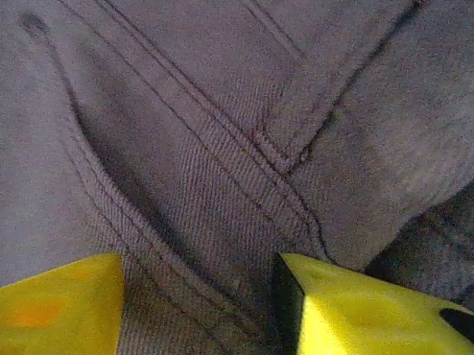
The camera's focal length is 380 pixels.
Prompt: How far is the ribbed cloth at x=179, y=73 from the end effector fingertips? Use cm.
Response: 5.3

